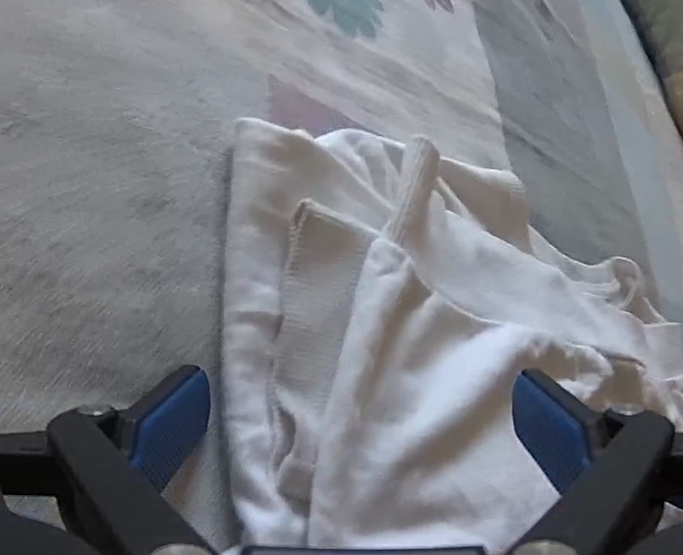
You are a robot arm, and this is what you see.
The spot at pixel x=259, y=204: more than 0.3 m from the lens or not?
a: Yes
b: No
b
The spot at pixel x=219, y=350: more than 0.4 m from the lens or not?
a: Yes
b: No
b
The spot at pixel x=547, y=147: more than 0.6 m from the lens or not?
a: Yes
b: No
b
The spot at pixel x=498, y=542: more than 0.08 m from the lens or not?
a: Yes
b: No
a
The spot at pixel x=15, y=324: more than 0.2 m from the lens or not?
a: Yes
b: No
b
The spot at pixel x=354, y=58: more than 0.4 m from the lens or not?
a: Yes
b: No
b
What's the distance from my viewpoint to the spot at pixel x=251, y=54?
a: 0.213 m
b: 0.103 m
c: 0.024 m
d: 0.050 m
a
I want to know how far the spot at pixel x=547, y=147 is from the spot at pixel x=251, y=54.
a: 0.060 m
b: 0.122 m
c: 0.029 m
d: 0.250 m
d
